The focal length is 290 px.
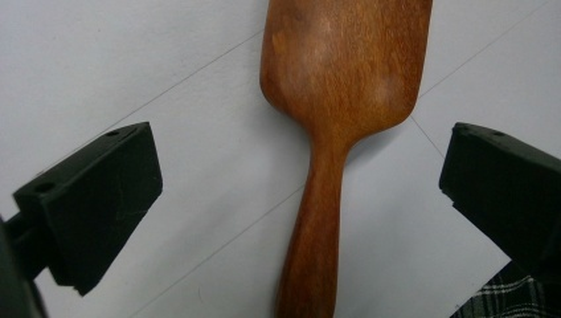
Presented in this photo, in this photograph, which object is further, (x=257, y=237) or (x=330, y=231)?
(x=257, y=237)

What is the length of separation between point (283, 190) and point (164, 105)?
0.087 meters

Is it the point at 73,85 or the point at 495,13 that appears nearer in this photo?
the point at 73,85

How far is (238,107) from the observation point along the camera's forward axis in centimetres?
17.3

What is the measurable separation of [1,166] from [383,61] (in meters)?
0.212

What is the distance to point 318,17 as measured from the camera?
13.5 cm

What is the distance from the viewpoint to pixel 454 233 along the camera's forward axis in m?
0.168

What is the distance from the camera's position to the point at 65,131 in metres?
0.165

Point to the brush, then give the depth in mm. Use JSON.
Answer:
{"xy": [344, 80], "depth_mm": 136}

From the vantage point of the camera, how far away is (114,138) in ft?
0.254

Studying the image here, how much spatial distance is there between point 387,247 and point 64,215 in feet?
0.508

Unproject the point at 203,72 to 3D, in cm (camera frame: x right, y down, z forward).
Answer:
(-4.7, -5.3, 17.5)

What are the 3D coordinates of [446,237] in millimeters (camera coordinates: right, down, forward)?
(97, 46, 167)

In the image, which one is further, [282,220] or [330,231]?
[282,220]

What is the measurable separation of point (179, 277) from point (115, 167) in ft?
0.345

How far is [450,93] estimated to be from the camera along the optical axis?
0.595 feet

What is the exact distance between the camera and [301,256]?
0.140 meters

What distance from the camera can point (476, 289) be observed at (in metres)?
0.164
